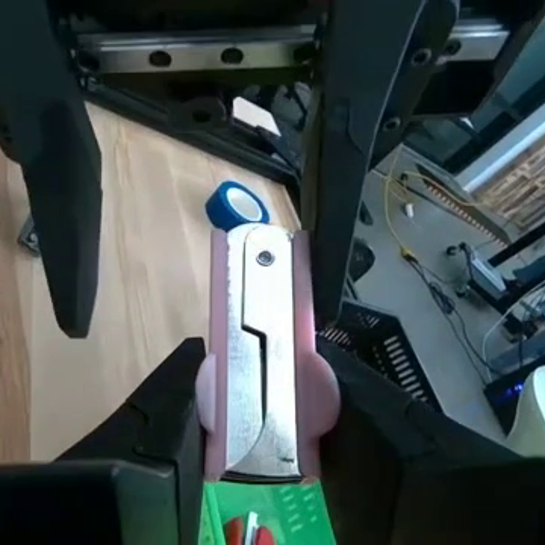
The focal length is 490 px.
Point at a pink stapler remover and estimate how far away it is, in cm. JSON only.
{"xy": [267, 379], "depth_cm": 8.8}
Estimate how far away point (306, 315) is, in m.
0.093
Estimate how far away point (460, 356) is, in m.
2.881
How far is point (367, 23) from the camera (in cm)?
9.8
